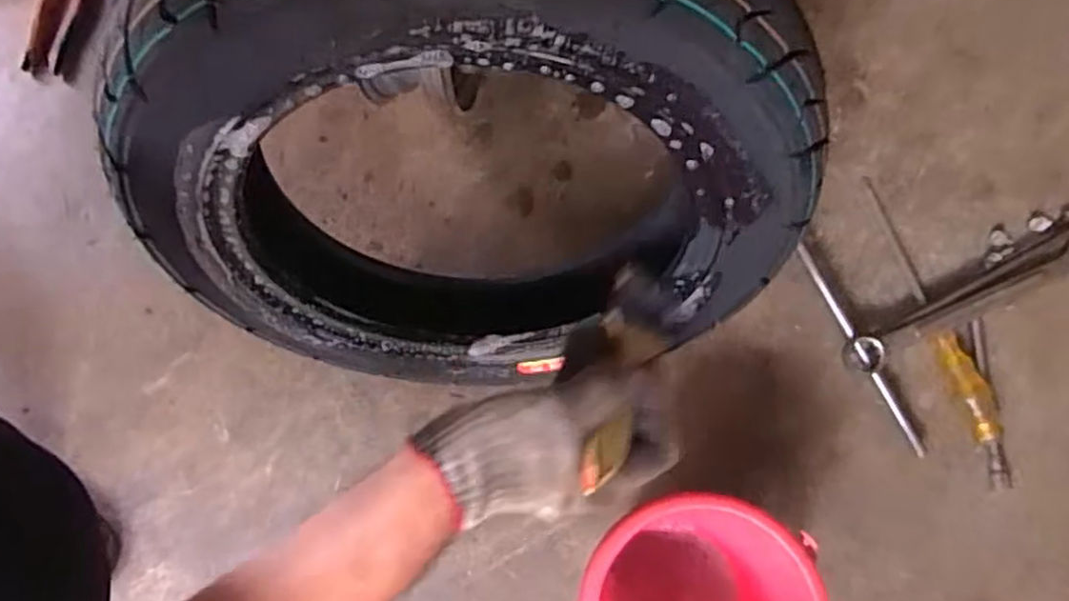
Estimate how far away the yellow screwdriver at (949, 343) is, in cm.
57.5
